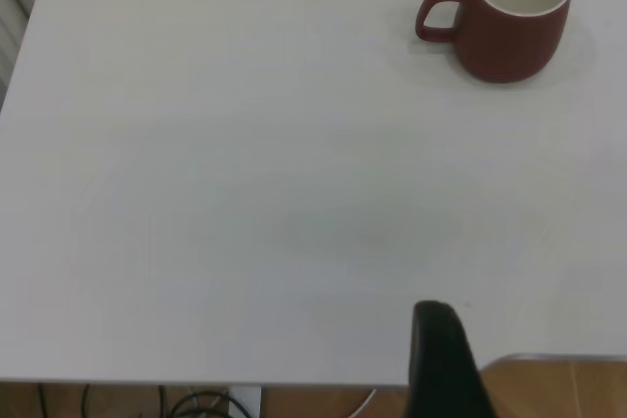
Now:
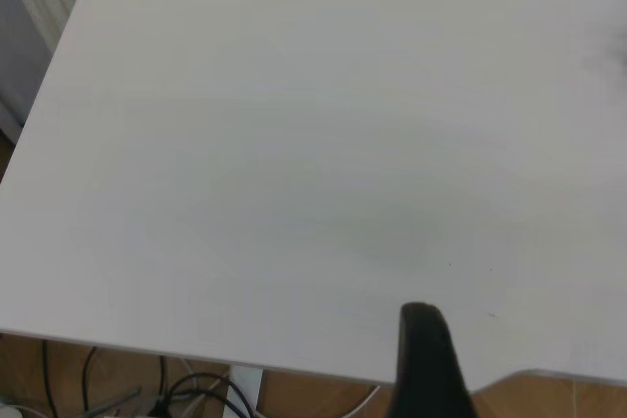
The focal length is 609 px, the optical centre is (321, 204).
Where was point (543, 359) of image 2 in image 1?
[524, 343]
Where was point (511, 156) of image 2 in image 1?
[473, 144]
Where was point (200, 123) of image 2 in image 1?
[160, 145]
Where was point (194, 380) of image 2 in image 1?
[195, 400]
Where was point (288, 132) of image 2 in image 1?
[249, 144]
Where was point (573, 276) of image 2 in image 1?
[545, 257]
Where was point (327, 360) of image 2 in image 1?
[310, 370]
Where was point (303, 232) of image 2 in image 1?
[274, 244]
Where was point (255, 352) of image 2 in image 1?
[238, 371]
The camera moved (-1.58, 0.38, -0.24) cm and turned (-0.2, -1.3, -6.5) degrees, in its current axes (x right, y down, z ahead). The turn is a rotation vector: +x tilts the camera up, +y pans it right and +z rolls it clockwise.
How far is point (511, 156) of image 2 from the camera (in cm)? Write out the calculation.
In image 1: (473, 144)
Lens distortion: small
Corrected for the turn = (473, 144) rotated by (0.2, 1.3, 6.5) degrees = (494, 160)
Parallax in x = 494 - 511 = -17 px
Pixels from centre = 494 - 321 = 173 px
Depth = (focal length * move right - pixels from centre * move ahead) / parallax = (609 * (-1.58) - 173 * (-0.24)) / (-17) = (-962.22 - (-41.52)) / (-17) = -920.7 / (-17) = 54.2 cm
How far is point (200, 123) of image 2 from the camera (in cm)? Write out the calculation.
In image 1: (160, 145)
Lens distortion: small
Corrected for the turn = (160, 145) rotated by (0.2, 1.3, 6.5) degrees = (182, 126)
Parallax in x = 182 - 200 = -18 px
Pixels from centre = 182 - 321 = -139 px
Depth = (focal length * move right - pixels from centre * move ahead) / parallax = (609 * (-1.58) - (-139) * (-0.24)) / (-18) = (-962.22 - 33.36) / (-18) = -995.58 / (-18) = 55.3 cm
